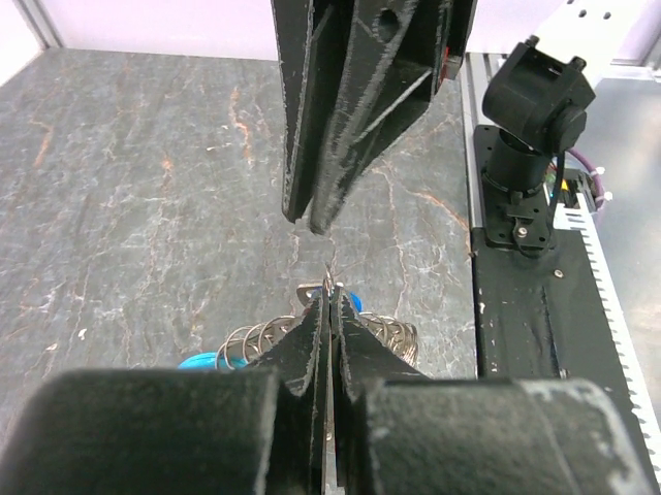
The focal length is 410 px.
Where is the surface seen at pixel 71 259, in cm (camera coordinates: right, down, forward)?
(-27.3, 1.1, 41.3)

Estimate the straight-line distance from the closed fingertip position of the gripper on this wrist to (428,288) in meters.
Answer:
0.25

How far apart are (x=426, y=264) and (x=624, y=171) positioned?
0.29m

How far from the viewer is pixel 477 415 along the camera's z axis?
31 millimetres

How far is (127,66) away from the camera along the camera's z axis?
652mm

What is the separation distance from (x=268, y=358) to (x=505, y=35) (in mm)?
722

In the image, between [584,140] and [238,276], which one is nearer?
[238,276]

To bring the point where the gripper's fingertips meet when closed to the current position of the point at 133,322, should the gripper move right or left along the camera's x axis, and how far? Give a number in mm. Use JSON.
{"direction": "left", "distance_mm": 183}

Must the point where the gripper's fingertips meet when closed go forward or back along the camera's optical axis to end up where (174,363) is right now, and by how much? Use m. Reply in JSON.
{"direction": "forward", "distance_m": 0.194}

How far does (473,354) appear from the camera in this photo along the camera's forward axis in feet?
1.13

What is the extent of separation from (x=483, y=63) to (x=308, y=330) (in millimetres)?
669

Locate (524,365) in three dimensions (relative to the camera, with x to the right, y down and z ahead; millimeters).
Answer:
(157, 98, 337)

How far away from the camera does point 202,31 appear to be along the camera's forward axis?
67.6cm

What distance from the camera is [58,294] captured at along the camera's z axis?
0.39 meters

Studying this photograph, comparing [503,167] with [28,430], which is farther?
[503,167]

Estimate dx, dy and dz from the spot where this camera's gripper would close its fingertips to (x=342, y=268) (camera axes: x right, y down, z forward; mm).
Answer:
(8, 1, 252)

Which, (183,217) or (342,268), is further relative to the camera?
(183,217)

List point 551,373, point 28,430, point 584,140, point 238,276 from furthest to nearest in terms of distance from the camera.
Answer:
point 584,140
point 238,276
point 551,373
point 28,430

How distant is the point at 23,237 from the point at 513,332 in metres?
0.51

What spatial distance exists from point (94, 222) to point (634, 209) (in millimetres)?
597

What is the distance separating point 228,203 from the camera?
458 mm

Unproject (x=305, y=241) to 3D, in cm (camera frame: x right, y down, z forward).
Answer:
(-3.2, -0.7, 42.3)

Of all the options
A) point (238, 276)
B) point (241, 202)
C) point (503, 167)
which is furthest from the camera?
point (241, 202)

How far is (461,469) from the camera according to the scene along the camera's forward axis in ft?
0.10

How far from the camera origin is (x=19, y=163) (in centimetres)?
50.7

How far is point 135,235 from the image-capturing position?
0.43 m

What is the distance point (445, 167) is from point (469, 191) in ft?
0.15
